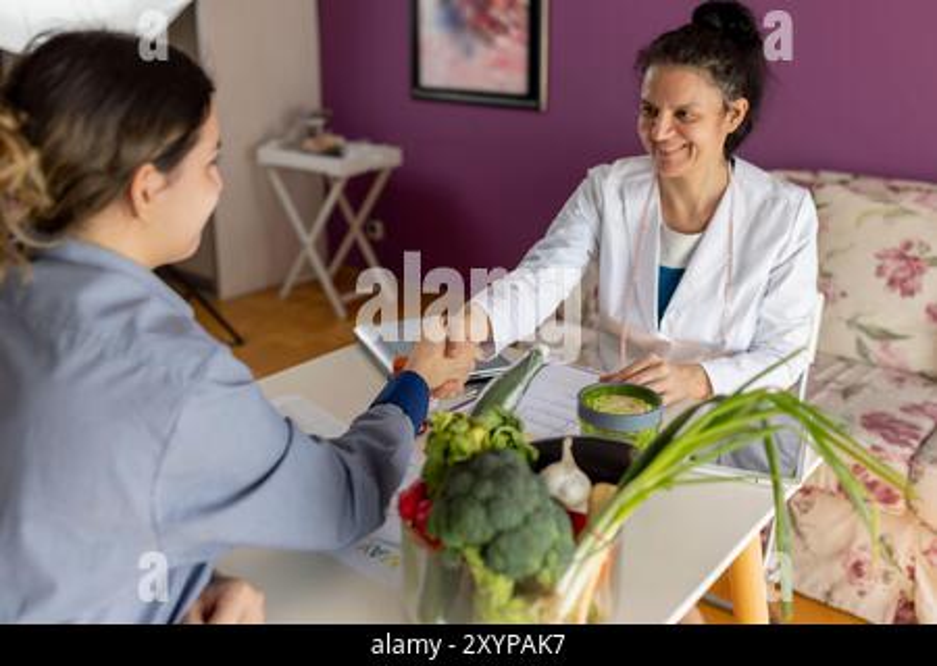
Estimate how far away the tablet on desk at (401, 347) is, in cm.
173.8
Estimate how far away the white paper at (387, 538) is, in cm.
115.8
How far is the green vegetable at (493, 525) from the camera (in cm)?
88.6
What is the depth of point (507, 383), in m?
1.401
